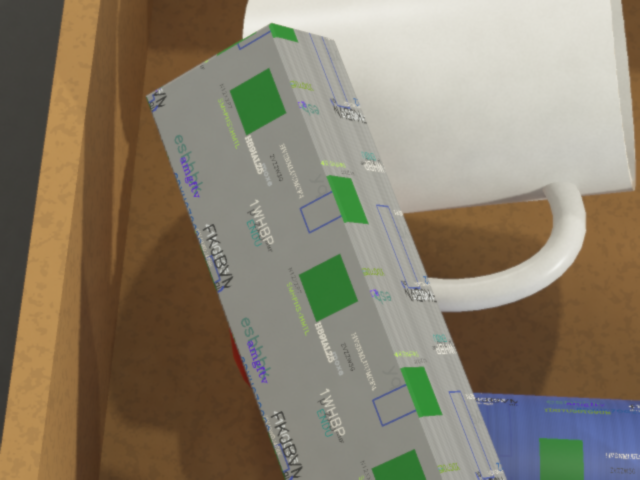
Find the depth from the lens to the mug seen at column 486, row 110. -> 59.3 cm
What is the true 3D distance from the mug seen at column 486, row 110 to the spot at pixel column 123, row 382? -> 16.3 cm
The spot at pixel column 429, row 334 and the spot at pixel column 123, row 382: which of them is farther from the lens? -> the spot at pixel column 123, row 382
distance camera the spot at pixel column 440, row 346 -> 54.3 cm
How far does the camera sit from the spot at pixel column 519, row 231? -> 69.7 cm
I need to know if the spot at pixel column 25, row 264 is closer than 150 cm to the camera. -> yep
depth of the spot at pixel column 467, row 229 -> 69.7 cm
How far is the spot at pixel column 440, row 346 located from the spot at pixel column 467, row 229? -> 15.9 cm
